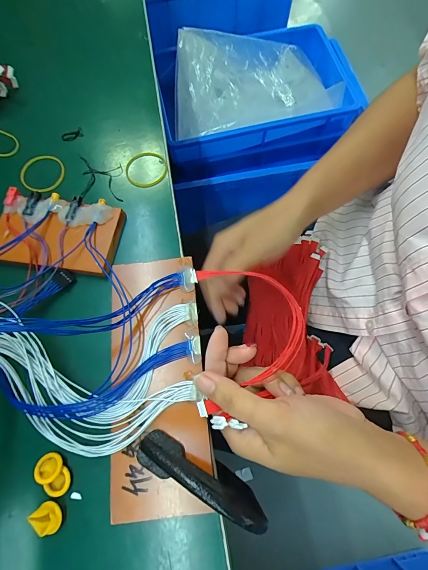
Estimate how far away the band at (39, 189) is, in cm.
34.1
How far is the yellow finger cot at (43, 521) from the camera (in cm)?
22.1
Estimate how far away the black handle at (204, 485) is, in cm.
20.8
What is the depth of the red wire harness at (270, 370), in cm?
26.2
